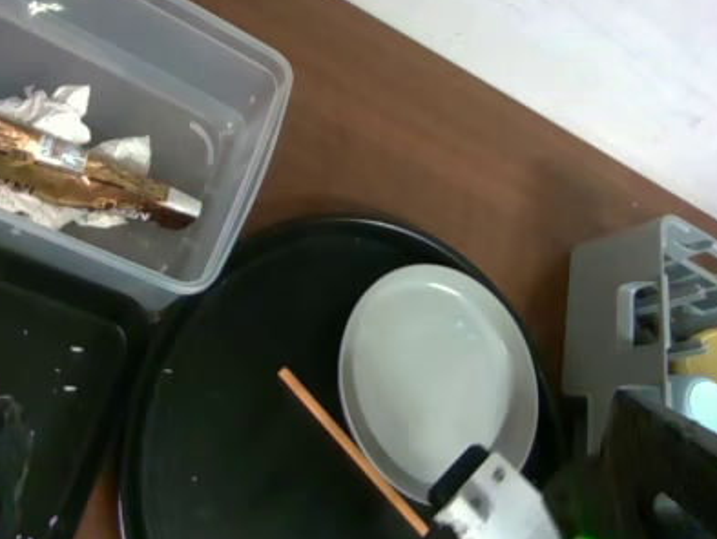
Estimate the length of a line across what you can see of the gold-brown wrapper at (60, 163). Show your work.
Physical size ≈ 3.9 cm
Endpoints: (46, 201), (68, 143)
Apparent size = √((68 - 46)² + (201 - 143)²) = 62 px
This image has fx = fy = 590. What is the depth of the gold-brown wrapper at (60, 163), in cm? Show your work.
Distance = focal length · physical size / apparent size = 590 · 3.9 / 62 = 37.1 cm
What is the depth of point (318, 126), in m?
0.539
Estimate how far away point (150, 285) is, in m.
0.350
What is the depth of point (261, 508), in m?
0.402
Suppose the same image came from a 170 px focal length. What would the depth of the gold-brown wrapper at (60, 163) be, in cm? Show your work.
Distance = focal length · physical size / apparent size = 170 · 3.9 / 62 = 10.7 cm
